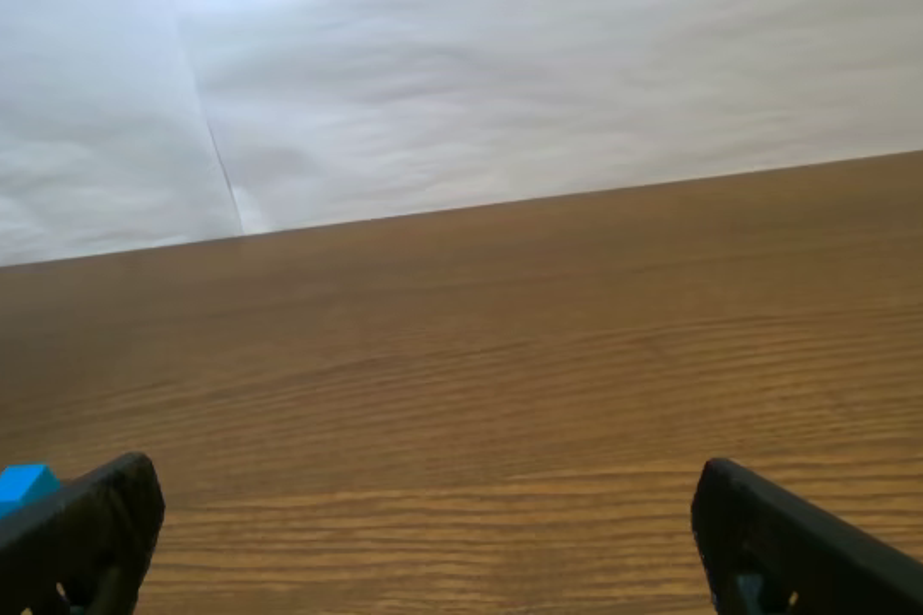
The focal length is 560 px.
The distance separating the small blue block from the fingertips is 33 cm.
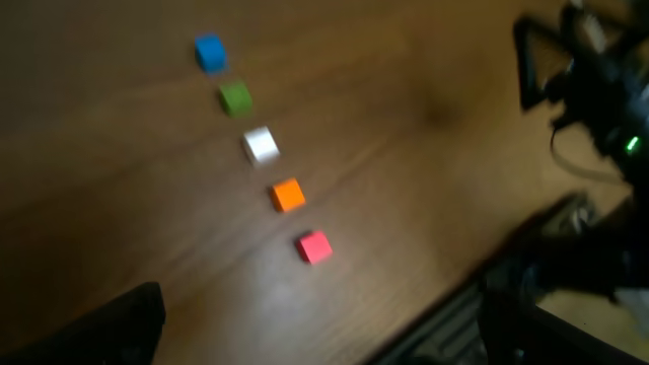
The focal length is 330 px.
The distance separating the white cube at x=260, y=145 from the fingertips is 27 cm.
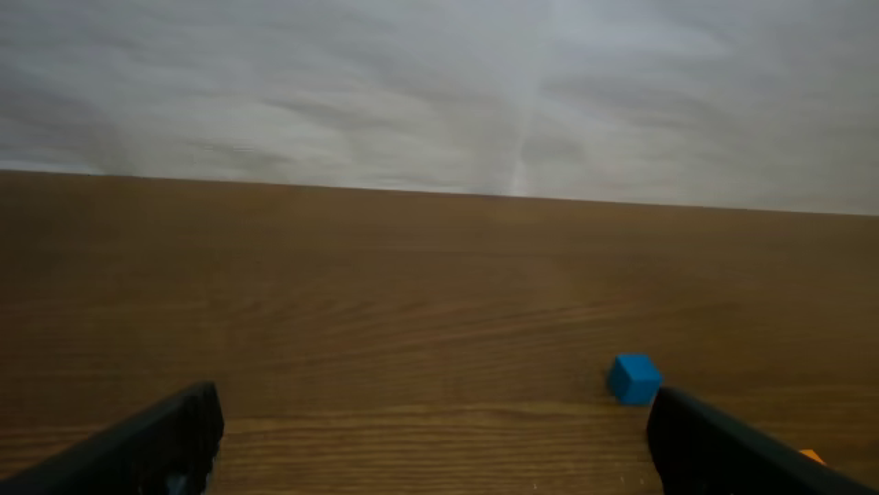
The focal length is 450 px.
The distance separating the blue cube from the fingertips is 29 cm.
